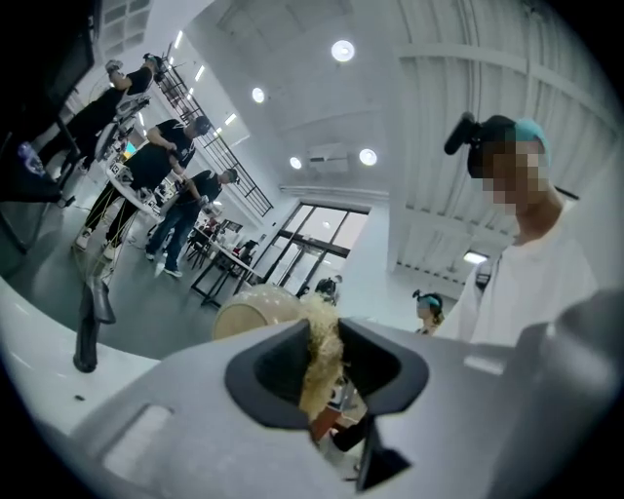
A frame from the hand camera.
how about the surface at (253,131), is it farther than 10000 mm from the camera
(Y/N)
N
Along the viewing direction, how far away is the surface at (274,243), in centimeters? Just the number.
650.4
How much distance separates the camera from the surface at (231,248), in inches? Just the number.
227.4
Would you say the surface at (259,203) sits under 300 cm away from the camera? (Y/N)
N
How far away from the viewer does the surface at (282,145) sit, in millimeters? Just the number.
6201
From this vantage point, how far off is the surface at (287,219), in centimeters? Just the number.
698.5
